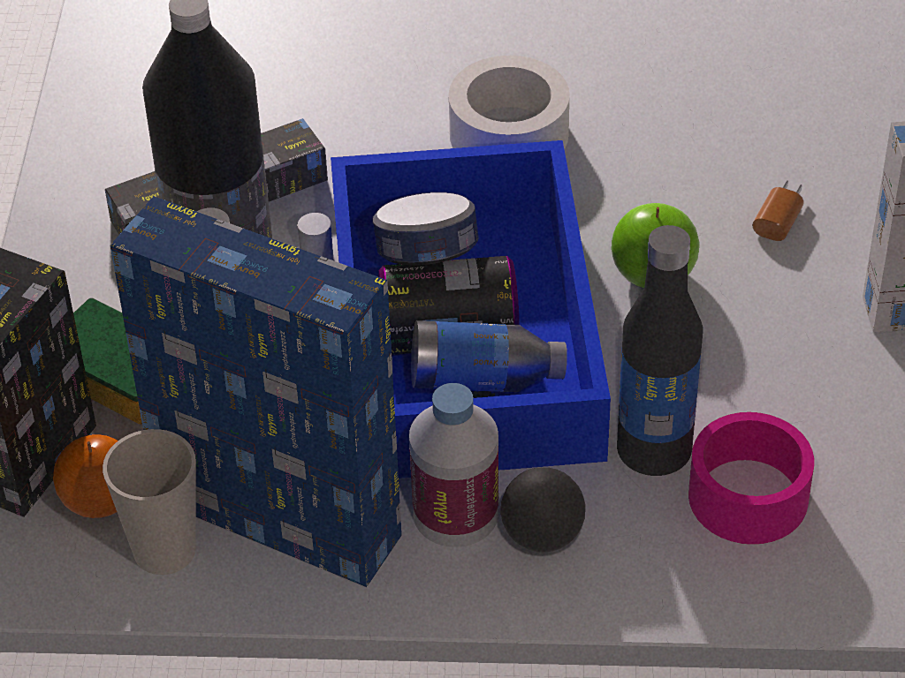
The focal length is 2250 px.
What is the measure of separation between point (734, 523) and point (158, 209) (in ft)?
1.632

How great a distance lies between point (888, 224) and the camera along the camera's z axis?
1.794 m

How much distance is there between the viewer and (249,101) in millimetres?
1744

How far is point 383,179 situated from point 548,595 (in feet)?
1.406

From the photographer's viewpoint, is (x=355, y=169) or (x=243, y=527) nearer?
(x=243, y=527)

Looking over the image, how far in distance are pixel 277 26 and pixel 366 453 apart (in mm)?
688

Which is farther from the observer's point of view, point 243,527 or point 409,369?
point 409,369

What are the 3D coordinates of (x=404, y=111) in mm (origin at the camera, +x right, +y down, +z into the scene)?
(-45, -210, 2079)

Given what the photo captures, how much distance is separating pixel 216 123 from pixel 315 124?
1.134 ft

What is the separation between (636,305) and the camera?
167.6 centimetres

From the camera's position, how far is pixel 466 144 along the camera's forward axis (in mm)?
2013

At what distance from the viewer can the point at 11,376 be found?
166.7 cm

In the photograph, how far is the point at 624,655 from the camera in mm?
1675

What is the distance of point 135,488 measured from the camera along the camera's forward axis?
1.708 m

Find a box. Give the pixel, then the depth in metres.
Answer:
(267, 383), 1.584 metres

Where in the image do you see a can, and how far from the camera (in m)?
(425,229), 1.819 m

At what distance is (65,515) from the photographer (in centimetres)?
175.8

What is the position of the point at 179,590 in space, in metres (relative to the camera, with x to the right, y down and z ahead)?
(-0.207, 0.191, 1.706)
